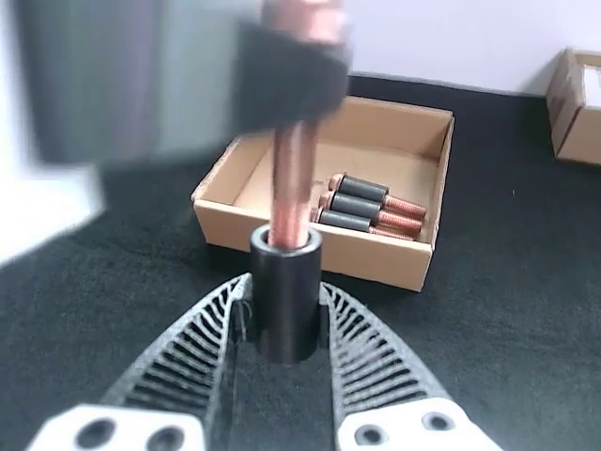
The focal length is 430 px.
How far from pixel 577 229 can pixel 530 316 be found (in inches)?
3.43

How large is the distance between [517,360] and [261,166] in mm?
221

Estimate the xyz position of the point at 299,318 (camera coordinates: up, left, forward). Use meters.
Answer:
(-0.027, -0.001, 0.115)

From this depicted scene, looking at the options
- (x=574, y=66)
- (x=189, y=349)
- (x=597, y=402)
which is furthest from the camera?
(x=574, y=66)

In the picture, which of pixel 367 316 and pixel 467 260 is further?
pixel 467 260

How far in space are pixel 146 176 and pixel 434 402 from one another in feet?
1.030

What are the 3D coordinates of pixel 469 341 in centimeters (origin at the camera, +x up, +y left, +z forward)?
(-6.8, -9.5, 23.7)

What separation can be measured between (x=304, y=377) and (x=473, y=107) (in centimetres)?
30.1

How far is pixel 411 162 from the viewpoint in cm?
33.9

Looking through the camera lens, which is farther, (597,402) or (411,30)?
(411,30)

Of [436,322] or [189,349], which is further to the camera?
[436,322]

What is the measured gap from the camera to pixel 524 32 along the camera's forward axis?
376 millimetres

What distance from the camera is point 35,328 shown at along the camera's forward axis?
0.835ft

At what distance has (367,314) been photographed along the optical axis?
0.362 ft

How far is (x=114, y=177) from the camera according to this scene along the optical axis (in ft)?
1.147

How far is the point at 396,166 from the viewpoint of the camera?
337 millimetres

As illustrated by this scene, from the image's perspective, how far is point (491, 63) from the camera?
1.311 ft

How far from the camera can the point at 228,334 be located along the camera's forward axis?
0.104 metres

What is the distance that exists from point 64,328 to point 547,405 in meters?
0.266

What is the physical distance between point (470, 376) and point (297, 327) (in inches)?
5.89

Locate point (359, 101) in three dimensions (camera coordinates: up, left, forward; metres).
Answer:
(0.091, -0.049, 0.332)

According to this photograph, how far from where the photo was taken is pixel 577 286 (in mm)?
259

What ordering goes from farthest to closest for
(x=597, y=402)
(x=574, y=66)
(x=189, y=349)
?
(x=574, y=66) → (x=597, y=402) → (x=189, y=349)
